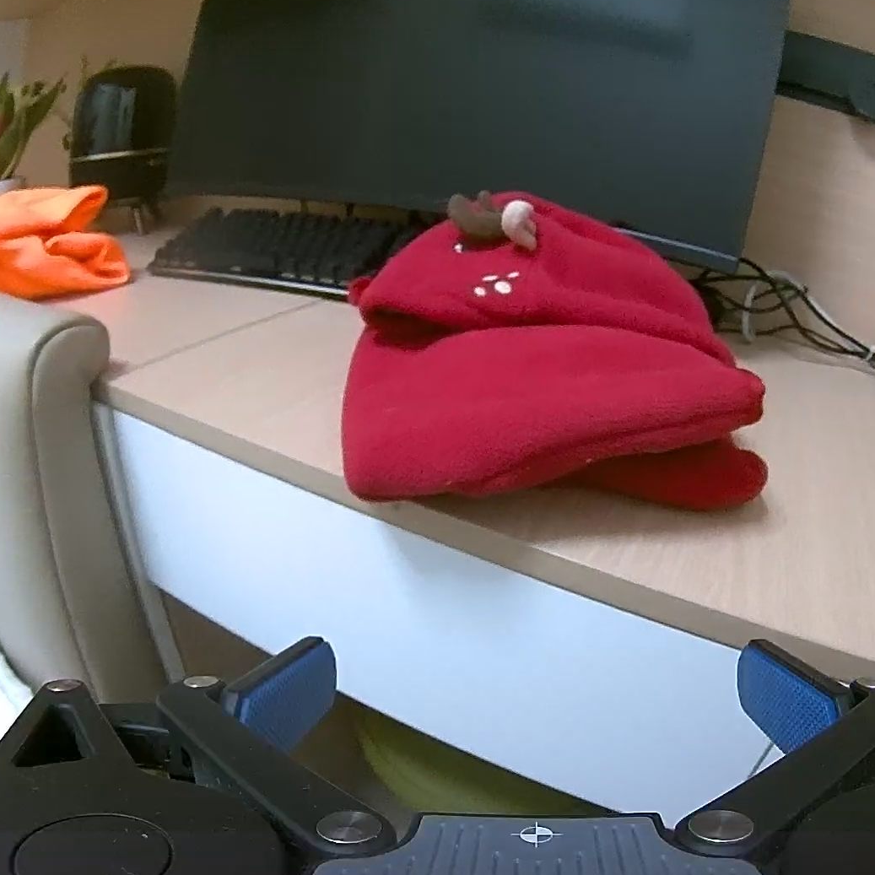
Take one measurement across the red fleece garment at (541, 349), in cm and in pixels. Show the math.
Actual size ~ 22.6 cm
Edges: (356, 343), (733, 356)
Size in pixels = sqrt((733 - 356)**2 + (356 - 343)**2) = 377 px
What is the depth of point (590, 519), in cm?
30.7
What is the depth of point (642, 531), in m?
0.31
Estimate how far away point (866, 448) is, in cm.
45.9
